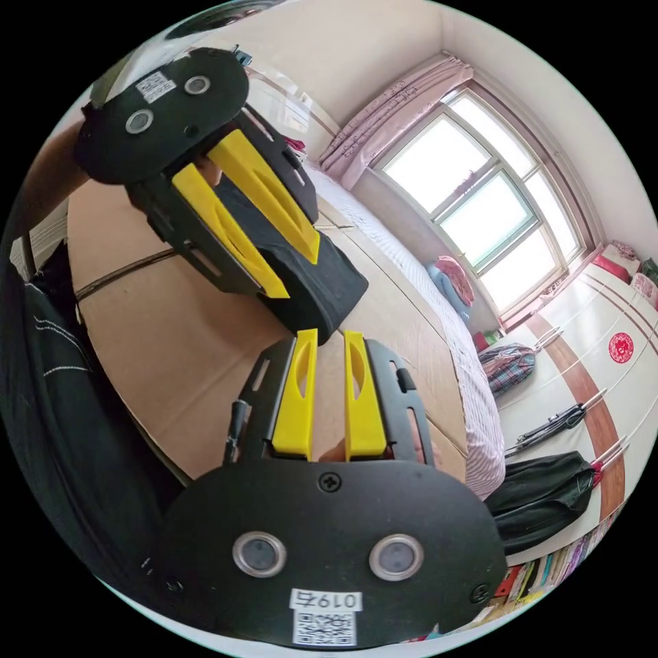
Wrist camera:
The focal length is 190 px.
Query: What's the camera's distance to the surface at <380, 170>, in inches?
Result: around 86.7 inches
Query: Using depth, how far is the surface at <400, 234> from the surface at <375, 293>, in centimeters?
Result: around 252.2 centimeters
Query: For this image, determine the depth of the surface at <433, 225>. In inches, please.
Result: around 90.6 inches
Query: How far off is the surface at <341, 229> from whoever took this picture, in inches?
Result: around 28.3 inches
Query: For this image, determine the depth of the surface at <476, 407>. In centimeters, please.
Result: around 80.9 centimeters
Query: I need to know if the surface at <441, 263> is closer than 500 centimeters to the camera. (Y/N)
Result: Y
